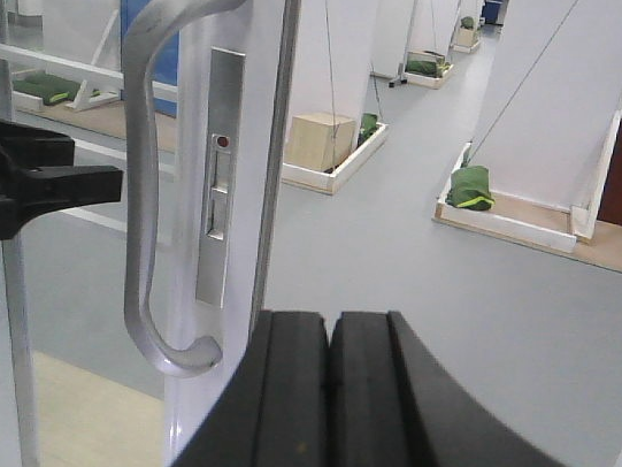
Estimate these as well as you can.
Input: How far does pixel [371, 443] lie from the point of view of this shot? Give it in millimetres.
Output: about 81 mm
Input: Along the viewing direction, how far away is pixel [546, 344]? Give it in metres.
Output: about 1.861 m
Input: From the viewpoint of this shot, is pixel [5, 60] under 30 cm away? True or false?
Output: false
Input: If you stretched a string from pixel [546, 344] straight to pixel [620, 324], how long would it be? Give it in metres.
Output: about 0.365 m
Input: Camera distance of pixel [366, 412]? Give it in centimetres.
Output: about 8.6 cm
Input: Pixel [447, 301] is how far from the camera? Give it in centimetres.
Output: about 199.3 cm
